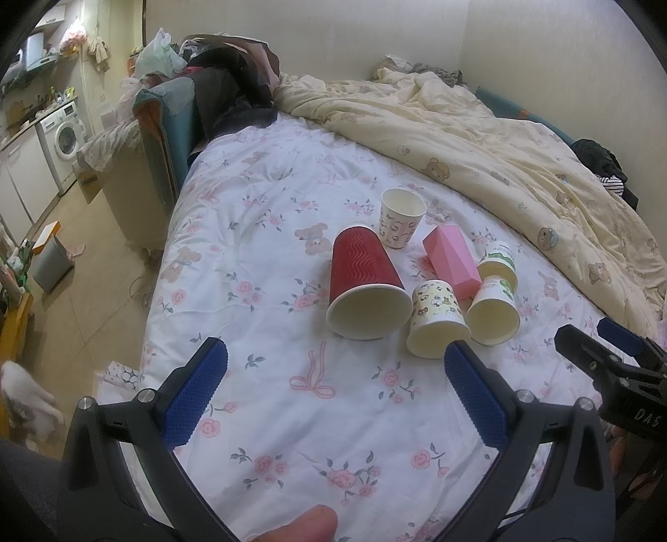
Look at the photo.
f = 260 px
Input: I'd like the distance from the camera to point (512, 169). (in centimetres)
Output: 52.8 cm
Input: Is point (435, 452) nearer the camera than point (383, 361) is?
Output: yep
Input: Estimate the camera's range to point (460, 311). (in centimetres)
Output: 24.7 cm
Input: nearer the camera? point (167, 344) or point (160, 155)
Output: point (167, 344)
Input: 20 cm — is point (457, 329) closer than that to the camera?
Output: nope
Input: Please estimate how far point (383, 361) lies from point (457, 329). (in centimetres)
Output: 8.8 cm
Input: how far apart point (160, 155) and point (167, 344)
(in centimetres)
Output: 37.8 cm
